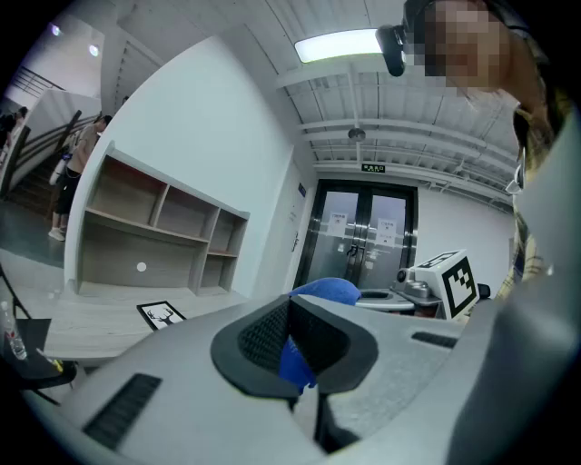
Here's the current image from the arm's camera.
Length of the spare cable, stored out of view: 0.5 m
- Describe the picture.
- A wide-angle view past a gripper shows a white indoor space with a desk and shelves, dark-framed double doors, a staircase on the left, and a person with a blurred face leaning in at the upper right.
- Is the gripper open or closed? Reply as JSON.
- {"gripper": "open"}
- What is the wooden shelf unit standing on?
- The light wooden desk
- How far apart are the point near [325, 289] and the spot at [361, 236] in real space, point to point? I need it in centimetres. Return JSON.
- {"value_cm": 255}
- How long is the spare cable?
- The spare cable is 0.5 m long.
